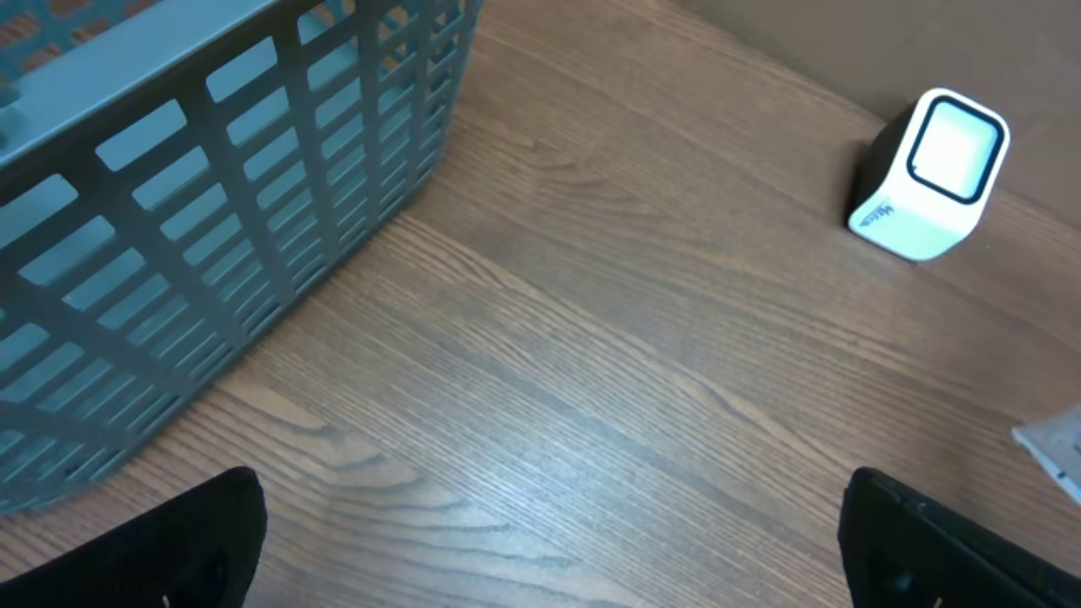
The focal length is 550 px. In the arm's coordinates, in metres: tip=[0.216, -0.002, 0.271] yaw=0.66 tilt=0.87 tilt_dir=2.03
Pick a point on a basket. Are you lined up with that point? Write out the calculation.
Basket: at (223, 141)
Spot straight below the gripper: (436, 521)
Error right in the picture ≈ -0.094 m
Error up in the picture ≈ 0.117 m
Picture right, in the arm's axes = (cos(yaw), sin(yaw)) = (cos(0.66), sin(0.66)) = (0.790, 0.613)
Picture up, in the arm's axes = (-sin(yaw), cos(yaw)) = (-0.613, 0.790)
Move = error right × picture right + error up × picture up = -0.094 × (0.790, 0.613) + 0.117 × (-0.613, 0.790) = (-0.146, 0.035) m
Goal = tip + move = (0.216, -0.002) + (-0.146, 0.035) = (0.070, 0.033) m
Length of the move = √((-0.146)² + 0.035²) = 0.150 m
Lined up (within 0.02 m)? 0.150 ≥ 0.02, so no
